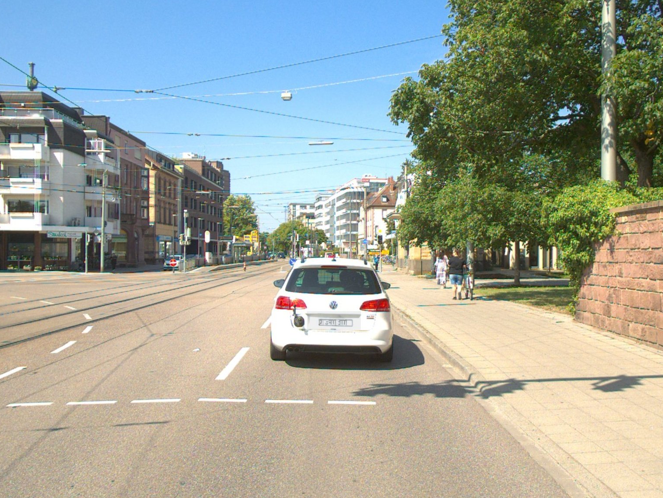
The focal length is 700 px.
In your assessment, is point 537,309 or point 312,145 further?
point 312,145

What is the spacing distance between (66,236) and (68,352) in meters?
53.1

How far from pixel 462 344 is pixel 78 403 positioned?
5978 mm

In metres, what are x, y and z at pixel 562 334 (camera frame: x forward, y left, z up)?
(11.63, -3.85, -1.36)

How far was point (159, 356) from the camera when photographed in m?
10.6

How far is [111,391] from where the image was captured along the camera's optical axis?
7784mm

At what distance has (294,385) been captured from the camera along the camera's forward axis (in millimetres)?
8152

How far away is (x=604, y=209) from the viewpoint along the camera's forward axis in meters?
11.8

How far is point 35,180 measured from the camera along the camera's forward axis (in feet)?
195

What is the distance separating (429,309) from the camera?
697 inches

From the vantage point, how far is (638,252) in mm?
10845

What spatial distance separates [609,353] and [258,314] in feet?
31.2

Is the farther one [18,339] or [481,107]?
[481,107]

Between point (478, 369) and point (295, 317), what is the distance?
241 cm

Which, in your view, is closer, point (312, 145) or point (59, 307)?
point (59, 307)

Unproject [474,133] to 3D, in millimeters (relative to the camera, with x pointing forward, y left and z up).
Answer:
(20103, -4101, 3157)

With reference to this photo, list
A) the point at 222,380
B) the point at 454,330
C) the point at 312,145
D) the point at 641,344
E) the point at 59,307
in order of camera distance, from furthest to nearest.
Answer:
the point at 312,145
the point at 59,307
the point at 454,330
the point at 641,344
the point at 222,380

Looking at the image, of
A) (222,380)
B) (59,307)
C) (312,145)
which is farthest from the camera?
(312,145)

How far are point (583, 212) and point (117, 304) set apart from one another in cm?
1529

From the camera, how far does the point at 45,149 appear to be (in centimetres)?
6015

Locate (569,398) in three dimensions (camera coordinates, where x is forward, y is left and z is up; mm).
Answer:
(7294, -2491, -1483)

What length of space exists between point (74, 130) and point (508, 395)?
206 ft

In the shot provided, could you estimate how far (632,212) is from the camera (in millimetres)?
11050
